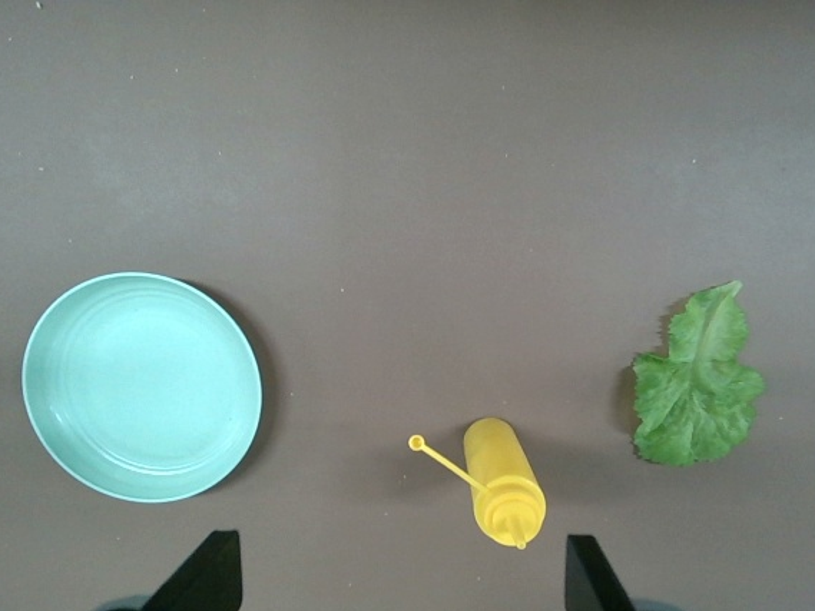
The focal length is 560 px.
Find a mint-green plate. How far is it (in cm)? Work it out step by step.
Position in the image: (141, 375)
Edge pixels: (23, 387), (261, 387)
Apparent span = 261 - 23 = 238 px
Actual span ≈ 19.9 cm
Depth = focal length × actual span / apparent span = 560 × 19.9 / 238 = 46.8 cm
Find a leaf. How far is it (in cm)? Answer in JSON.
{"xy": [693, 394], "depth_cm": 48.1}
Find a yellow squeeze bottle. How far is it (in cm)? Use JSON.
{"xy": [509, 501], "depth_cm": 35.4}
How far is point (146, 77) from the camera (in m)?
0.446
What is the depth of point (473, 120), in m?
0.454
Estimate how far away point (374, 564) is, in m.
0.517
